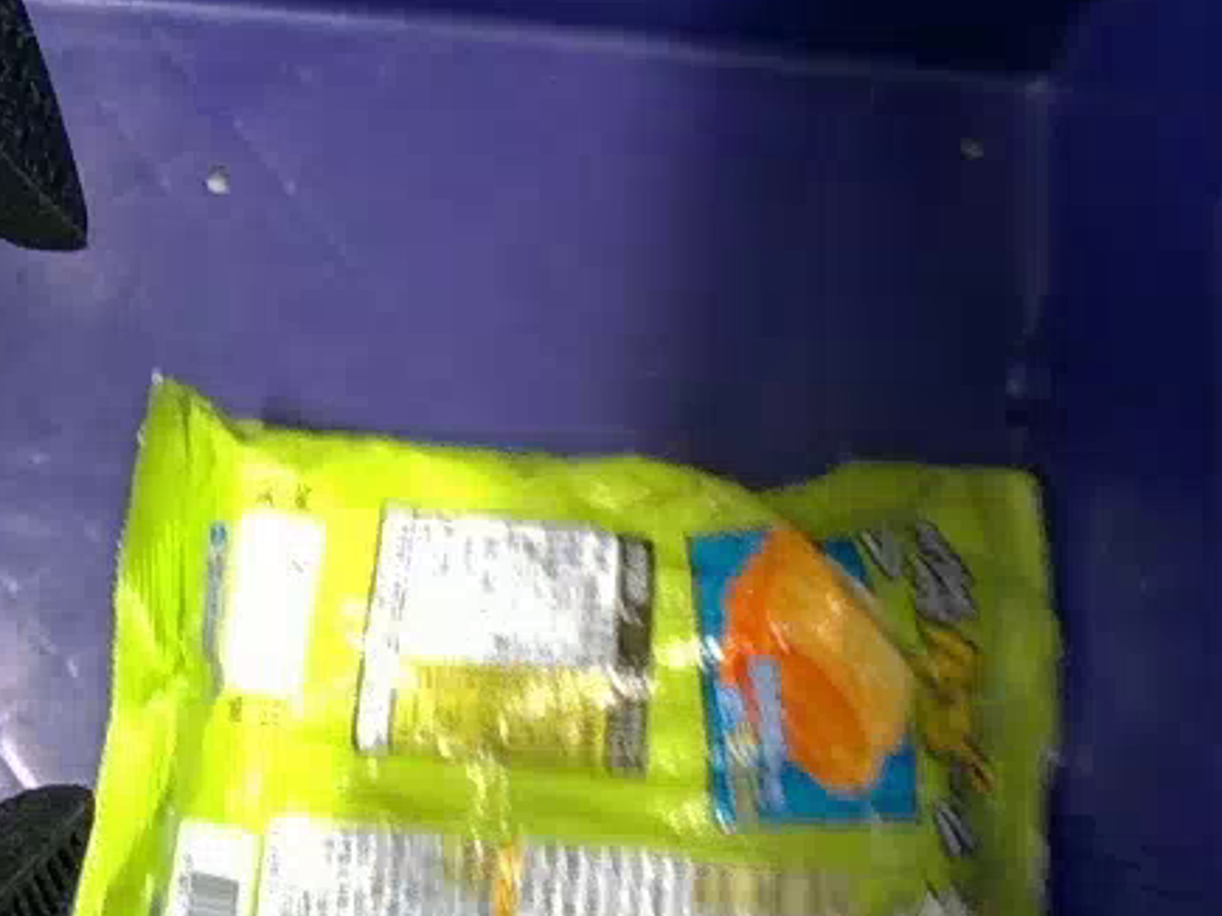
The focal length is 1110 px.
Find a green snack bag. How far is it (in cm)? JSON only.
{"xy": [568, 774], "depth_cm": 24.9}
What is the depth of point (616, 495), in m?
0.27
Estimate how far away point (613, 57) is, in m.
0.34
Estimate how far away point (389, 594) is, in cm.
25.9
